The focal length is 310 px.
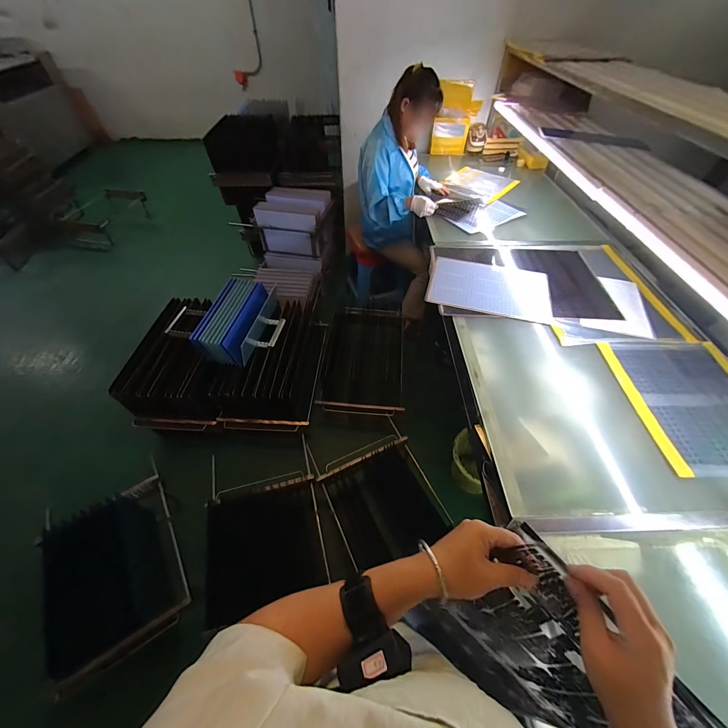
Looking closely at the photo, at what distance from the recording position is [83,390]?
6.089ft

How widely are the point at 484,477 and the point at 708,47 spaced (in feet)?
6.903

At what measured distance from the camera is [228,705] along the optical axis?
0.595ft

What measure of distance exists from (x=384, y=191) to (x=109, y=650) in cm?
193.1

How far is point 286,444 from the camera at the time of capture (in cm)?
151.8

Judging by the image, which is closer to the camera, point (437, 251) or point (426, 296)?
point (426, 296)

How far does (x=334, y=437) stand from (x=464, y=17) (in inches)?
86.78

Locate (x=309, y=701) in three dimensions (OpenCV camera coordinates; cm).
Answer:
(-3.2, 19.8, 18.3)

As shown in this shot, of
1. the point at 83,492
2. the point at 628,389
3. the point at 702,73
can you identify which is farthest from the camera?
the point at 702,73

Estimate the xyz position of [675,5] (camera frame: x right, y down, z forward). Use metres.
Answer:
(1.325, -1.528, 1.330)

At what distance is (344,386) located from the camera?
5.190 feet

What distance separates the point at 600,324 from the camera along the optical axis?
1062 mm

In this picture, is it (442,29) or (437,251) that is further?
(442,29)

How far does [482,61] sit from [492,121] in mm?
284

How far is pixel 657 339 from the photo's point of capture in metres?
1.025

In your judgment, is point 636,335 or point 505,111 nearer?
point 636,335

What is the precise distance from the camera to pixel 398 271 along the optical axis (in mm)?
1947

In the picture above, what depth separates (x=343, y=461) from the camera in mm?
1322

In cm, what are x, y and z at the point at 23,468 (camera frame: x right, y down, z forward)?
(-182.4, 56.1, 167.1)

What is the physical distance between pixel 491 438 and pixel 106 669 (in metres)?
1.255

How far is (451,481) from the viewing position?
1638mm

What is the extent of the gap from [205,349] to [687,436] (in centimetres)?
161.2

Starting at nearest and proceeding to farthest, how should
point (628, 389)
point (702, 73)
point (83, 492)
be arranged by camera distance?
point (628, 389)
point (83, 492)
point (702, 73)
